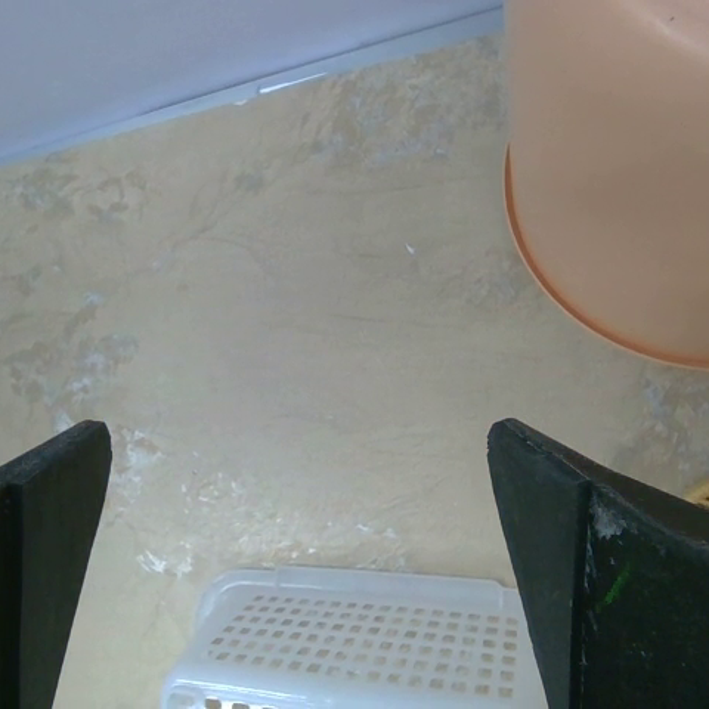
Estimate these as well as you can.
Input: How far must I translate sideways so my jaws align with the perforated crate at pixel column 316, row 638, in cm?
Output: 0.9 right
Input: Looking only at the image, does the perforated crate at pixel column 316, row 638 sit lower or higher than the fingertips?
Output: lower
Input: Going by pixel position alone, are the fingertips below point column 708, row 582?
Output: no
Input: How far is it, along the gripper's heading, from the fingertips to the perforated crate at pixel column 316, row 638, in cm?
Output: 2.1
